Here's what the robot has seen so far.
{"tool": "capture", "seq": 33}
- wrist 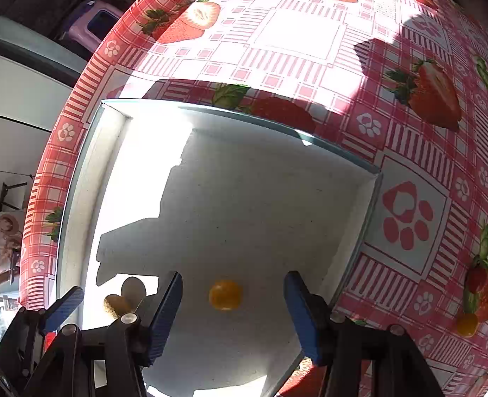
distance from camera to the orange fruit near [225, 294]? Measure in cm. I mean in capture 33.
12.0 cm
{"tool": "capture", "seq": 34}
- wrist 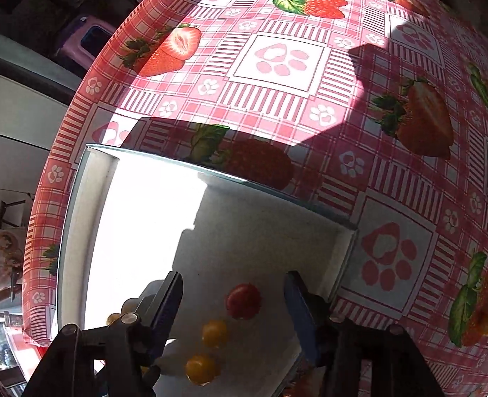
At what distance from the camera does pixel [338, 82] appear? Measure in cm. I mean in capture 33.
13.7 cm
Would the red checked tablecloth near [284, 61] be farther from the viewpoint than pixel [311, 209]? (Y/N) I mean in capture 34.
Y
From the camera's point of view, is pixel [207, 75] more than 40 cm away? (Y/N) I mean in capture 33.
N
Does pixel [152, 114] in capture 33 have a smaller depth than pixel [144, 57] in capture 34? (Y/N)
Y
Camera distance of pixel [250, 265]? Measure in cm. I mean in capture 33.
13.3 cm
